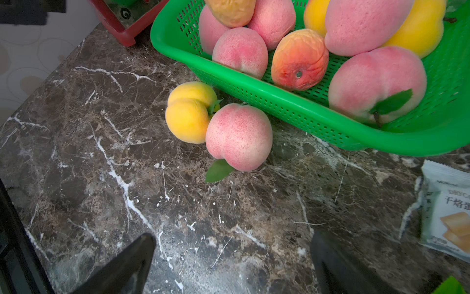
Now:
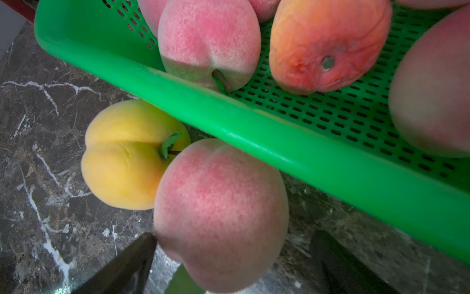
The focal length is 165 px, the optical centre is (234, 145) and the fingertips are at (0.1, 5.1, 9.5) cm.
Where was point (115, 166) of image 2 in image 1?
[190, 109]
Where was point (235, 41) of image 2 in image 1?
[255, 58]
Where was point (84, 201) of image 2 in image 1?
[141, 147]
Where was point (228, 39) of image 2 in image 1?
[251, 57]
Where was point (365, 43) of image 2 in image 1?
[314, 66]
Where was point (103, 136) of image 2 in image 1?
[183, 95]
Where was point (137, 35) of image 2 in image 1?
[193, 47]
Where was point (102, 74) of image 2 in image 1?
[191, 62]
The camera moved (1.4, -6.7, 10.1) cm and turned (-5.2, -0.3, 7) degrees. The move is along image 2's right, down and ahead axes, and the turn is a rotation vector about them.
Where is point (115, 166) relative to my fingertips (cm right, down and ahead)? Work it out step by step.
In image 1: (190, 109)
Lens distortion: small
With the camera's turn undone = (190, 109) rotated by (5.2, 0.3, -7) degrees = (185, 99)
Parallax in x = 185 − 115 = 70 px
Pixels from centre = 185 − 234 = -49 px
Depth = (focal length × move right − pixels from centre × move ahead) / parallax = (165 × 1.4 − (-49) × 10.1) / 70 = (231 − (-494.9)) / 70 = 725.9 / 70 = 10.4 cm
Right of the camera = (x − centre x) × depth / focal length = (115 − 234) × 10.4 / 165 = -7.5 cm
Down from the camera = (y − centre y) × depth / focal length = (166 − 145) × 10.4 / 165 = 1.3 cm
From the fingertips = (right, down, depth) − fingertips = (-7.5, 1.3, 10.4) − (0.1, 5.1, 9.5) = (-7.6, -3.8, 0.9) cm
Would closing now pinch that exact spot? no
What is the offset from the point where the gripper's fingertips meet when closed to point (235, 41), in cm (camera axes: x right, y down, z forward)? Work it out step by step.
In image 1: (255, 58)
Lens distortion: small
With the camera's turn undone = (255, 58) rotated by (5.2, 0.3, -7) degrees = (245, 36)
Parallax in x = 245 − 235 = 10 px
Pixels from centre = 245 − 234 = 11 px
Depth = (focal length × move right − pixels from centre × move ahead) / parallax = (165 × 1.4 − 11 × 10.1) / 10 = (231 − 111.1) / 10 = 119.9 / 10 = 12.0 cm
Right of the camera ≈ 0.1 cm
Down from the camera ≈ -7.1 cm
From the fingertips = (right, down, depth) − fingertips = (0.1, -7.1, 12.0) − (0.1, 5.1, 9.5) = (0.0, -12.2, 2.5) cm
Would closing now pinch that exact spot? no
